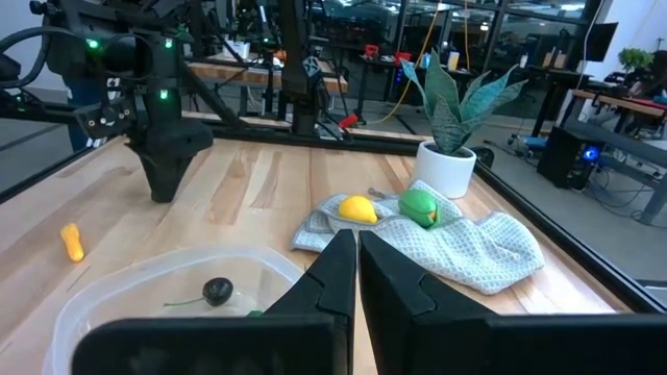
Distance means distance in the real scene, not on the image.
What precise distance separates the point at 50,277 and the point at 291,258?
0.227 m

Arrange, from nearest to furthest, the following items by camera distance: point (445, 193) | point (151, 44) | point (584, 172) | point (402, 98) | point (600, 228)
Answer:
point (151, 44) → point (445, 193) → point (600, 228) → point (584, 172) → point (402, 98)

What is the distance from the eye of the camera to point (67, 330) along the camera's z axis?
0.712ft

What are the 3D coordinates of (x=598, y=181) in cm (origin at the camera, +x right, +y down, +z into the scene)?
(274.2, -4.5, 344.9)

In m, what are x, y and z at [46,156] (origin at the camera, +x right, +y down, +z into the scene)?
(-2.096, -0.216, 2.469)

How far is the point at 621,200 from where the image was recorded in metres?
3.109

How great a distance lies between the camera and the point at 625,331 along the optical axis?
1.39 inches

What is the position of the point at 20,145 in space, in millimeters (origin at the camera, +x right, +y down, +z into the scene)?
(-2414, -317, 2607)

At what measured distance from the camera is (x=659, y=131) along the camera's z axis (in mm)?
3072

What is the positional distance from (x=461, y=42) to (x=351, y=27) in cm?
148.0

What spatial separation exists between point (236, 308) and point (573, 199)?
3543 mm

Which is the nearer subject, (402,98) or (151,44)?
(151,44)

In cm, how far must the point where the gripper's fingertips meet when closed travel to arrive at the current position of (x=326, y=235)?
31.3

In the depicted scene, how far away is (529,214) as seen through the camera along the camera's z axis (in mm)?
547

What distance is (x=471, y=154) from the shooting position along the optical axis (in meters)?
0.590

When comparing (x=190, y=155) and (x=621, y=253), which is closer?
(x=190, y=155)

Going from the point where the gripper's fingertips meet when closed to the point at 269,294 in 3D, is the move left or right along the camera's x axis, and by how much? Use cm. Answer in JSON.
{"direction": "left", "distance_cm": 6.9}

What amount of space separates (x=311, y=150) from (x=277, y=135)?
3.14 inches

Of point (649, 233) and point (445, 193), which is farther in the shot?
point (649, 233)

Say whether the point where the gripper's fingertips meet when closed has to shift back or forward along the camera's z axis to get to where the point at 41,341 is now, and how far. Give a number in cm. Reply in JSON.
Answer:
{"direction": "forward", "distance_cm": 14.6}

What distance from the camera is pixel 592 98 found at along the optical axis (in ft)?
11.147

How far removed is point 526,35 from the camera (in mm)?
4104

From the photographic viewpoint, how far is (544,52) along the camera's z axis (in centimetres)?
381.7

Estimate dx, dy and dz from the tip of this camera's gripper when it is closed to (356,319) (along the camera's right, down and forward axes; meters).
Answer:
(0.013, 0.104, 0.203)

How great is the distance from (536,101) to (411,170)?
4.602 meters

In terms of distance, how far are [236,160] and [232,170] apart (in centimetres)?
4.0

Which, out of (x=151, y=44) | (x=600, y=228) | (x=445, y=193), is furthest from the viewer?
(x=600, y=228)
